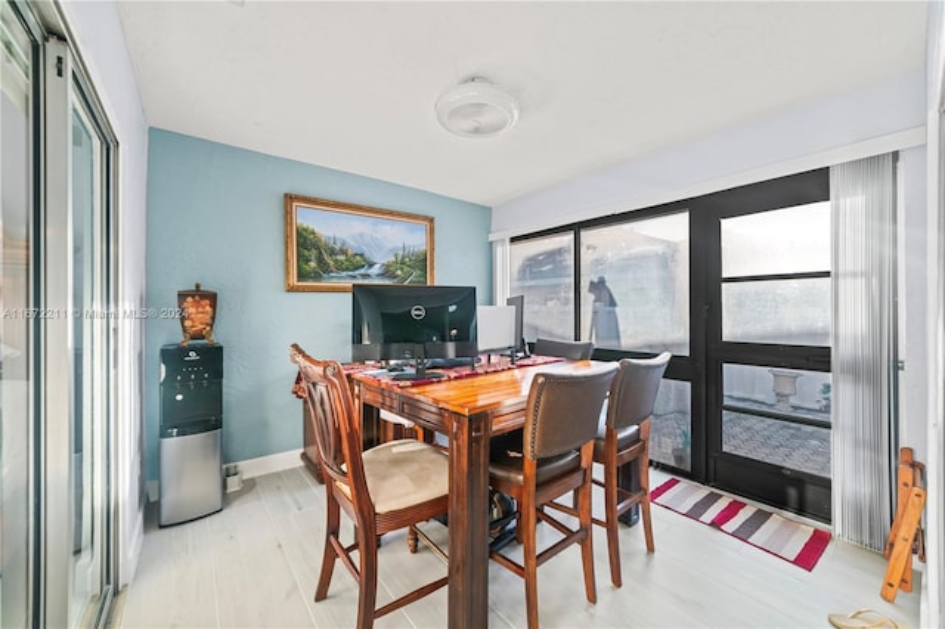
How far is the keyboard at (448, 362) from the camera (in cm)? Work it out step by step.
Endpoints: (426, 364), (475, 361)
True size: about 32.7 cm
Size in pixels = sqrt((475 - 426)^2 + (364 - 361)^2) = 49 px
Focal length: about 380 px
Depth = focal length * true size / size in pixels = 380 * 32.7 / 49 = 253.6 cm
